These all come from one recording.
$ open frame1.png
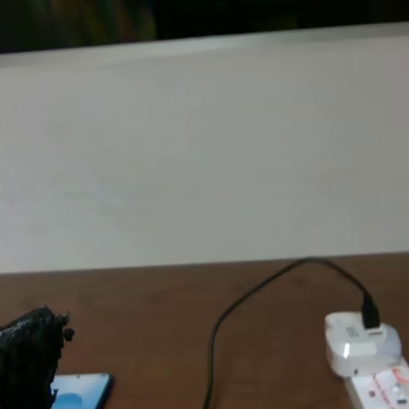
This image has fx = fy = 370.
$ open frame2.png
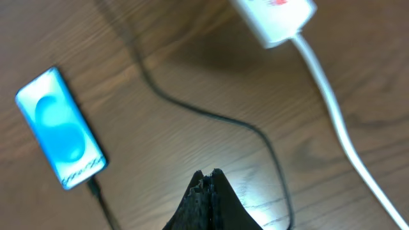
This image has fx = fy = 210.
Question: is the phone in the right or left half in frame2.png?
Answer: Left

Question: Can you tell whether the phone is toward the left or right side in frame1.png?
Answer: Left

